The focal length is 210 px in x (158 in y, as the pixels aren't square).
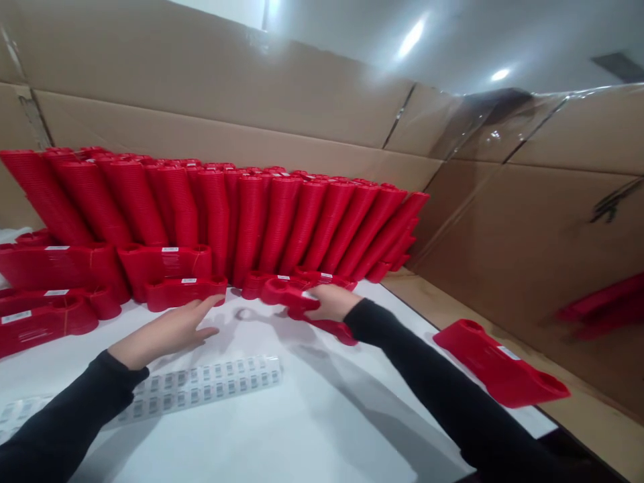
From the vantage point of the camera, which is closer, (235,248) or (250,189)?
(250,189)

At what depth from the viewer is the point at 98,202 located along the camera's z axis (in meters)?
0.247

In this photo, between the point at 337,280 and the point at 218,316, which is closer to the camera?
the point at 218,316

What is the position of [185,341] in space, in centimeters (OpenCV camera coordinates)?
(-16.6, 16.5, 23.1)

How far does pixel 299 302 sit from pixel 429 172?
63.7cm

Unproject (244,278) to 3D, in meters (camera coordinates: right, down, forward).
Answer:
(-0.166, 0.107, 0.439)

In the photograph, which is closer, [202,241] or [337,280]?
[202,241]

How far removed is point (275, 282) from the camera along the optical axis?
0.346 metres

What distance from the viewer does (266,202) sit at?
1.306 ft

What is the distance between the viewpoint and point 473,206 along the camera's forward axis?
655 mm

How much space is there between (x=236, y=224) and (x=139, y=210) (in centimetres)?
16.8

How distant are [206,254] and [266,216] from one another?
154 millimetres

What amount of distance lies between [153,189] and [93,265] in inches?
7.74

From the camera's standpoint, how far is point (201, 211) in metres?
0.347

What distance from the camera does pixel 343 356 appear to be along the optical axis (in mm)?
396

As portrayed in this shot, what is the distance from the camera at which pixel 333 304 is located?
12.40 inches

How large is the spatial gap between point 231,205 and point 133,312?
1.085 feet

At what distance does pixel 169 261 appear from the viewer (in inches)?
13.01

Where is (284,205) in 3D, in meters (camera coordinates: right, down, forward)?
(-0.072, -0.093, 0.405)

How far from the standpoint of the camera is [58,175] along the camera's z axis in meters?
0.214

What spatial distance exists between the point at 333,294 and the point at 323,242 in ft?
0.690
